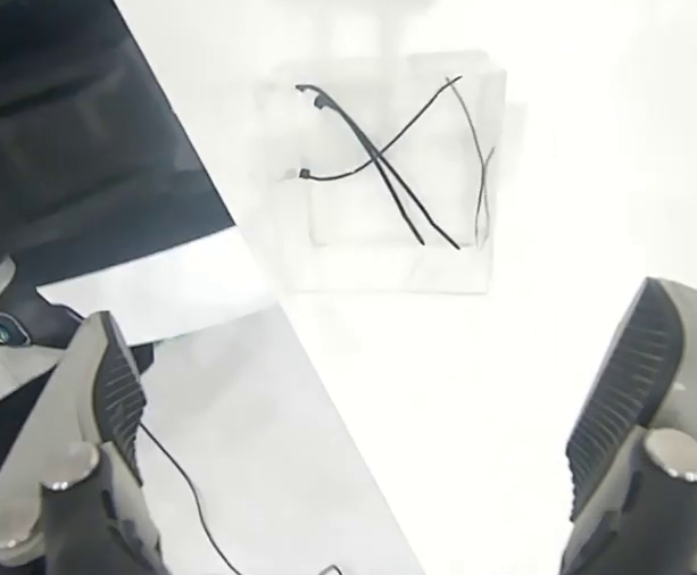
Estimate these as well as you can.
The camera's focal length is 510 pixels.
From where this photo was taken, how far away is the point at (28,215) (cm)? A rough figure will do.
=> 61 centimetres
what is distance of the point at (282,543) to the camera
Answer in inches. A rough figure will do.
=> 61 inches
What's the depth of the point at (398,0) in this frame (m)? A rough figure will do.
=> 0.20 metres
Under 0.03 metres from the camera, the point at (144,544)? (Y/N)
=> N
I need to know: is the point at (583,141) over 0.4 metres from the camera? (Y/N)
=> N
